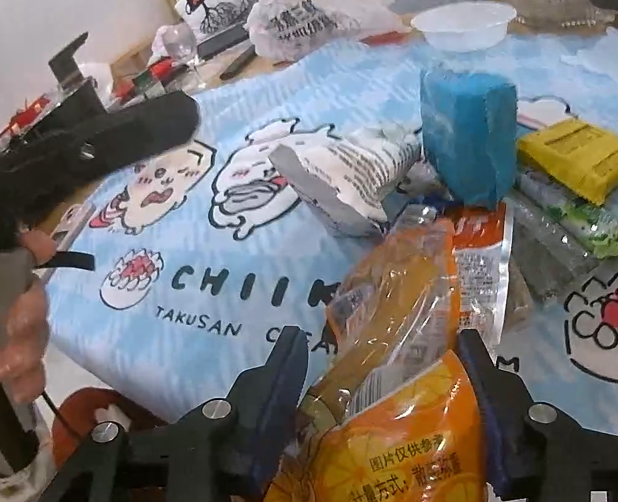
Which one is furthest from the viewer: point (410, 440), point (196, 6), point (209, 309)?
point (196, 6)

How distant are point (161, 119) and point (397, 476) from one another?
11.8 centimetres

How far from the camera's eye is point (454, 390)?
0.090 meters

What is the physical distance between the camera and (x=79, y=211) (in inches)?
18.81

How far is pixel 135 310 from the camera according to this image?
29.3 centimetres

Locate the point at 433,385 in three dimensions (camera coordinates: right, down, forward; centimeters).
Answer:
(3.1, 3.5, 9.3)

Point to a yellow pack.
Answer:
[578, 151]

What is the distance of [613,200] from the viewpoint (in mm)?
190

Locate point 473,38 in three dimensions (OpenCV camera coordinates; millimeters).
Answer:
(186, -255, 379)

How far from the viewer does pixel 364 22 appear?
472 mm

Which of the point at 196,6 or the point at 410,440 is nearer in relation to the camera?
the point at 410,440

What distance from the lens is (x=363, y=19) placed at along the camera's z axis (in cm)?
46.7

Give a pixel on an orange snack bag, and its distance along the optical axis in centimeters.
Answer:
[389, 472], 8.1 centimeters

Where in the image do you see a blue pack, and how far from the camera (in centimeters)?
[464,139], 17.9 centimeters

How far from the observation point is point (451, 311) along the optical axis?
4.63 inches

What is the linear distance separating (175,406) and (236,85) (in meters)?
0.529

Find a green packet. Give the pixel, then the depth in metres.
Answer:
(584, 227), 0.175 metres

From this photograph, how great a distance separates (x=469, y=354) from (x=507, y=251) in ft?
0.334

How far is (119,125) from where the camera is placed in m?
0.099

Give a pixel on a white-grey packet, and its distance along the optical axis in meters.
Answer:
(345,170), 0.216 meters

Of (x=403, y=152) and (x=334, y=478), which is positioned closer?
(x=334, y=478)

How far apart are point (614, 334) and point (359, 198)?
15.8cm
